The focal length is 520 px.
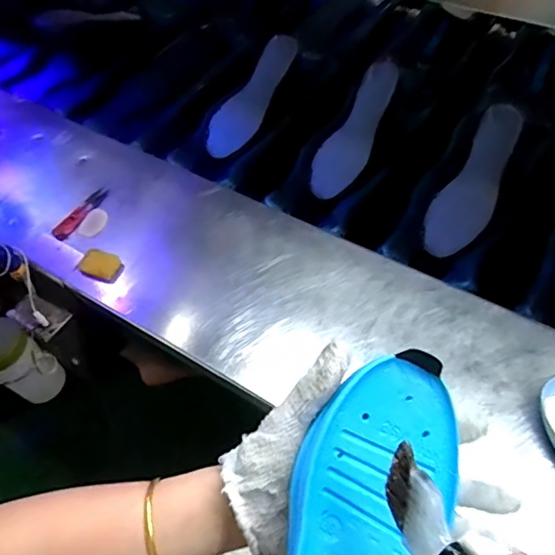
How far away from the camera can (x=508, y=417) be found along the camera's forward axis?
0.535m

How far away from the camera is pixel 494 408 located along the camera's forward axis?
541 mm

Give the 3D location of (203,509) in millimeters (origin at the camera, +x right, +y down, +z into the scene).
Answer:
(-47, 147, 331)

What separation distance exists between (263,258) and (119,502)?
38.5cm

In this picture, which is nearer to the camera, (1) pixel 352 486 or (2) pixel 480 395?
(1) pixel 352 486

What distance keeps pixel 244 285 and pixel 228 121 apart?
1.146ft

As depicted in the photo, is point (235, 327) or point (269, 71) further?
point (269, 71)

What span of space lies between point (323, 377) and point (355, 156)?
53.9cm

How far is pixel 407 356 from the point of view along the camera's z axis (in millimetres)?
321

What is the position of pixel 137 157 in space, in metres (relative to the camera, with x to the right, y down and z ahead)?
(-0.217, -0.186, 0.810)

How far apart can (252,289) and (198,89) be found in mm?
503

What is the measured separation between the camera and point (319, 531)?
0.301 meters

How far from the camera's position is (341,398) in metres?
0.317

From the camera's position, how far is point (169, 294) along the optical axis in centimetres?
76.5

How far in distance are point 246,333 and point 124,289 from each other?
0.248 metres

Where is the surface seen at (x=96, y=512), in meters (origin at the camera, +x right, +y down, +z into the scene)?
(-0.119, 0.155, 0.343)

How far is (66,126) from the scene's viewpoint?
896 mm

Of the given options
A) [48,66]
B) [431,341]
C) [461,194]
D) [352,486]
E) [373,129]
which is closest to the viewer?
[352,486]

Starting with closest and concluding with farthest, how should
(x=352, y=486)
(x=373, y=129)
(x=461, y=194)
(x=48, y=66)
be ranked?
(x=352, y=486)
(x=461, y=194)
(x=373, y=129)
(x=48, y=66)

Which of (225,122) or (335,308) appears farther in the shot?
(225,122)

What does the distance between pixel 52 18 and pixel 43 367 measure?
0.647 metres

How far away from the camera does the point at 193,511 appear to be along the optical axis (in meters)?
0.332

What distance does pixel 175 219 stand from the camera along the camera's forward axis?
76.8 cm
